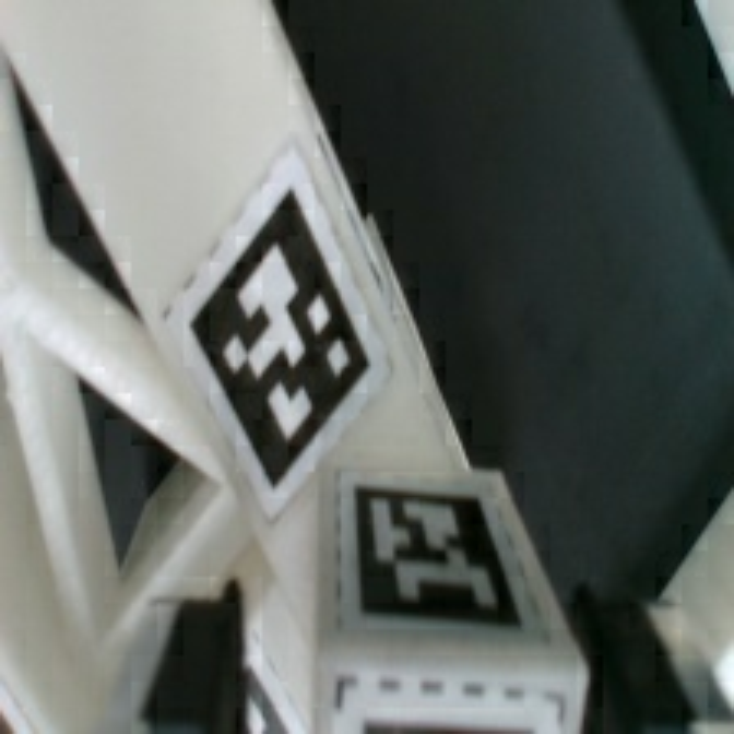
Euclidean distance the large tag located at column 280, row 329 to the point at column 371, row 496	0.02 metres
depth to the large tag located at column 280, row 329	0.08 metres
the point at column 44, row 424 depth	0.09 metres
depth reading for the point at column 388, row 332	0.08 metres
